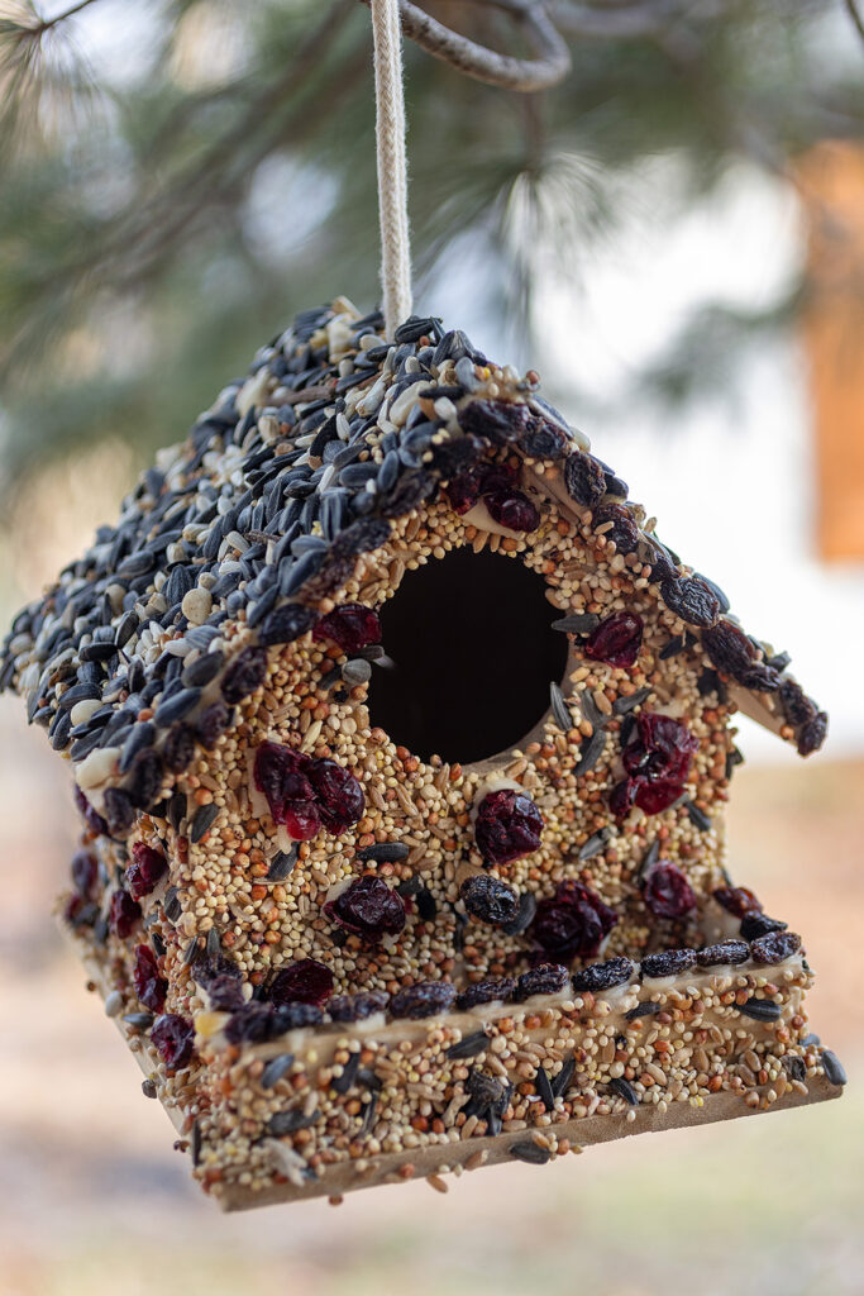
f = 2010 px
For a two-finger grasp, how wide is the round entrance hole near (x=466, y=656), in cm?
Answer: 3.7
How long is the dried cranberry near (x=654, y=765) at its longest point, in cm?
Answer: 2.1
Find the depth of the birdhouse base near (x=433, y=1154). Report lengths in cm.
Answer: 33.2
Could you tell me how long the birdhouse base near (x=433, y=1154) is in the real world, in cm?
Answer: 11.2
